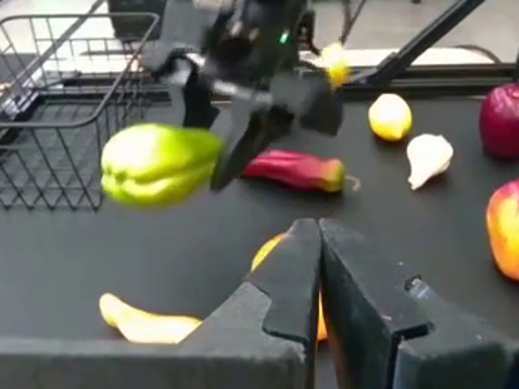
To fit around the small lemon near x=391, y=114, the fingers should spread 5.1 cm.
The distance from the camera to the small lemon near x=391, y=114 is 59.6 cm.
